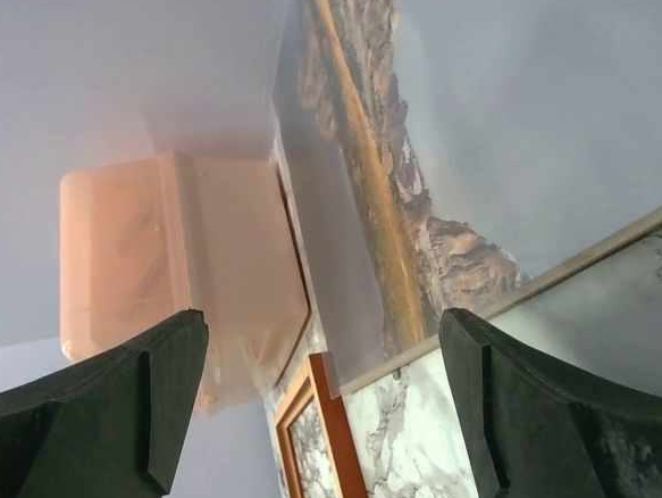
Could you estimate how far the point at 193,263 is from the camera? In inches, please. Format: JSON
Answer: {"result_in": 16.0}
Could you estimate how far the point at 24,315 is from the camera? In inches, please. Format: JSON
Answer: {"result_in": 30.9}
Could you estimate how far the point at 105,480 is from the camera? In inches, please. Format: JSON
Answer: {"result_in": 3.4}
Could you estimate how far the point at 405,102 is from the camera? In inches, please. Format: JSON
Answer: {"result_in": 8.0}
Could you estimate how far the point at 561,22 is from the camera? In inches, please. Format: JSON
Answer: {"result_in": 4.7}
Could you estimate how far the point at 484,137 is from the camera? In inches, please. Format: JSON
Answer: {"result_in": 6.1}
